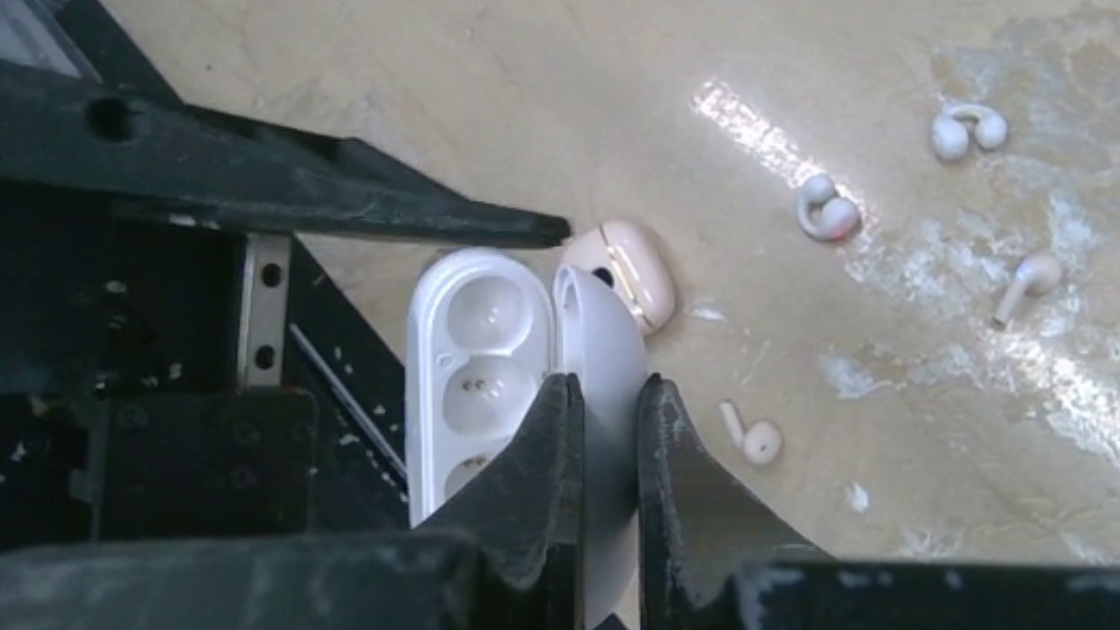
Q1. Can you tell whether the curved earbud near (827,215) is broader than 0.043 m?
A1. No.

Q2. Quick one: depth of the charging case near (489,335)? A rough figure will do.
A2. 15 cm.

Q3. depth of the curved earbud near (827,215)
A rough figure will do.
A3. 34 cm.

